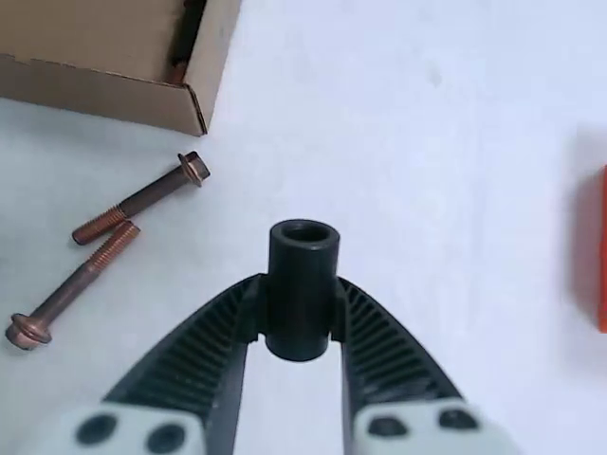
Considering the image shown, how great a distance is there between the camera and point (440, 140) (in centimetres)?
24.9

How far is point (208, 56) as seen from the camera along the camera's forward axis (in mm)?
204

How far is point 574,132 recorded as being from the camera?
0.26m

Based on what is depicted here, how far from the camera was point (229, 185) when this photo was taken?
233mm

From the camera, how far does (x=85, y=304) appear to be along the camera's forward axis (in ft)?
0.70

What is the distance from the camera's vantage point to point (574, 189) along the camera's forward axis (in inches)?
9.82

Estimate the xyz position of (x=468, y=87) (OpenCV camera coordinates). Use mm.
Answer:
(93, -84, 257)

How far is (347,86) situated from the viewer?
0.25 m

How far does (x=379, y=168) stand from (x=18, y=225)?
19.3 cm

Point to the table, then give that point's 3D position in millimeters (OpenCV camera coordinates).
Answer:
[427, 142], at (67, -49, 248)

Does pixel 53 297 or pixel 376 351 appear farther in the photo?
pixel 53 297

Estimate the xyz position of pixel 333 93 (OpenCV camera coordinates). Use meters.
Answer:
(0.012, -0.078, 0.250)

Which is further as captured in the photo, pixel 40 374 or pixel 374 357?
pixel 40 374

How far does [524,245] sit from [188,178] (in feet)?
0.62

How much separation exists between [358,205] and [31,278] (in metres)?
0.17

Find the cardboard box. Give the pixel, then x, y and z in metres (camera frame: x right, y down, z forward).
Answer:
(114,90), at (-0.093, -0.065, 0.202)

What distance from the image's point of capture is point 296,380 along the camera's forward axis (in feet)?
0.70

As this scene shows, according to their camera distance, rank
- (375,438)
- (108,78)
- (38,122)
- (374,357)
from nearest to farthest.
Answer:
(375,438)
(374,357)
(108,78)
(38,122)

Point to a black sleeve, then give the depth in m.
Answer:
(303,248), 0.115 m

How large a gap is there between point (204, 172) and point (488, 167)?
161mm
